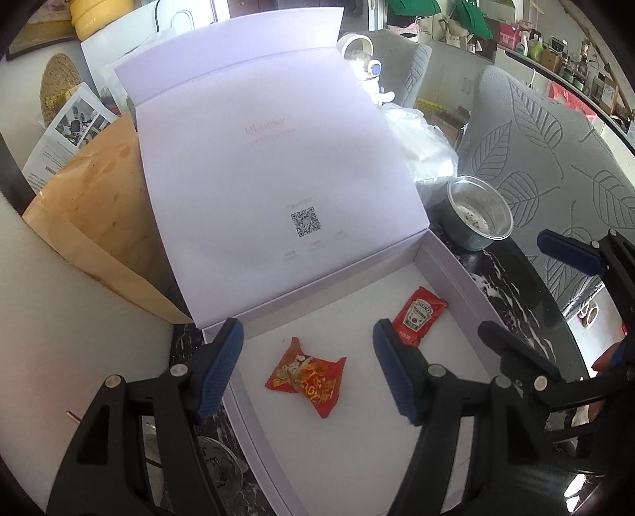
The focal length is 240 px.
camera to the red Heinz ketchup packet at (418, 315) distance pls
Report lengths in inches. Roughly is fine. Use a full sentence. The estimated depth of the red Heinz ketchup packet at (418, 315) from the camera is 8 in.
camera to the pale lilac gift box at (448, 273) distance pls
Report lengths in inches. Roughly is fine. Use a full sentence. The estimated depth of the pale lilac gift box at (448, 273) from the camera is 8 in.
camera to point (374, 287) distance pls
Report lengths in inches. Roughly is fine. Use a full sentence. The estimated depth of point (374, 287) from the camera is 10 in.
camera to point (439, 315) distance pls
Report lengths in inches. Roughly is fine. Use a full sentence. The estimated depth of point (439, 315) from the camera is 9 in.
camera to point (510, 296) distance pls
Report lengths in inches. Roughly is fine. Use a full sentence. The estimated depth of point (510, 296) from the camera is 9 in.
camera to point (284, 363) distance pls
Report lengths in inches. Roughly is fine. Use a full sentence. The estimated depth of point (284, 363) from the camera is 8 in.
